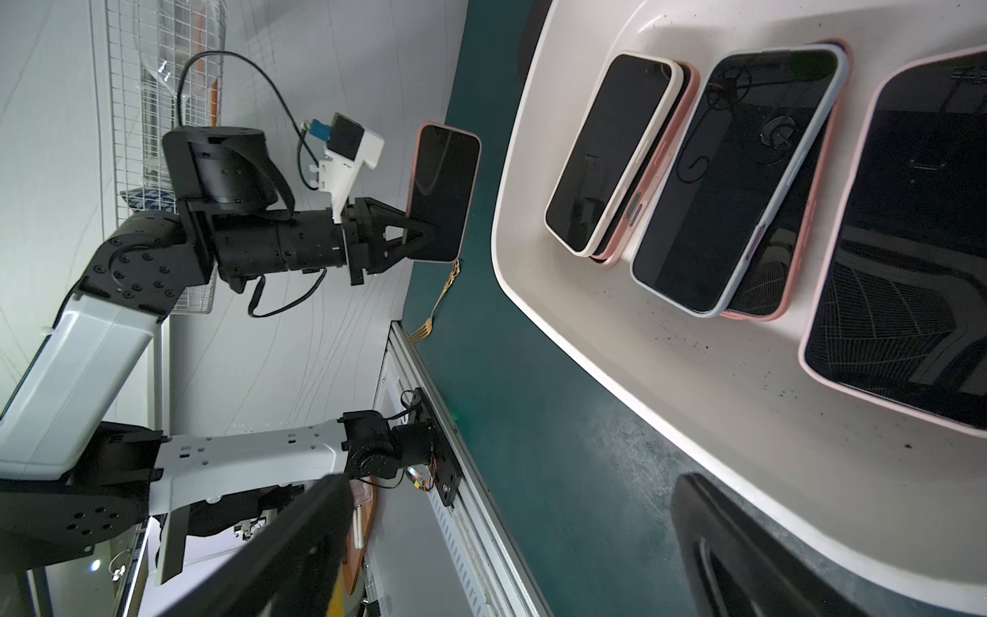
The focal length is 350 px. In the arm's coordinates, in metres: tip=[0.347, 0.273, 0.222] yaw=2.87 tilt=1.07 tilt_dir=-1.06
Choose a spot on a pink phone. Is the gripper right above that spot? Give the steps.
Pink phone: at (892, 345)
Where the gripper would land: (713, 445)
Gap right in the picture ≈ 0.065 m
Gap up in the picture ≈ 0.045 m
Picture right, in the arm's axes = (cos(yaw), sin(yaw)) = (cos(2.87), sin(2.87)) = (-0.963, 0.268)
Picture up, in the arm's axes = (-sin(yaw), cos(yaw)) = (-0.268, -0.963)
Move = gap right * picture right + gap up * picture up = 0.065 * (-0.963, 0.268) + 0.045 * (-0.268, -0.963) = (-0.075, -0.026) m
Target = tip + move = (0.347, 0.273) + (-0.075, -0.026) = (0.272, 0.247) m
Distance to move = sqrt((-0.075)^2 + (-0.026)^2) = 0.079 m
Lined up (within 0.02 m)? 0.079 >= 0.02, so no
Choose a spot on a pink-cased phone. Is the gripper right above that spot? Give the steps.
Pink-cased phone: at (645, 191)
Where the gripper would land: (713, 445)
Gap right in the picture ≈ -0.048 m
Gap up in the picture ≈ 0.166 m
Picture right, in the arm's axes = (cos(yaw), sin(yaw)) = (cos(2.87), sin(2.87)) = (-0.963, 0.268)
Picture up, in the arm's axes = (-sin(yaw), cos(yaw)) = (-0.268, -0.963)
Move = gap right * picture right + gap up * picture up = -0.048 * (-0.963, 0.268) + 0.166 * (-0.268, -0.963) = (0.002, -0.173) m
Target = tip + move = (0.347, 0.273) + (0.002, -0.173) = (0.349, 0.100) m
Distance to move = sqrt(0.002^2 + (-0.173)^2) = 0.173 m
Lined up (within 0.02 m)? 0.173 >= 0.02, so no
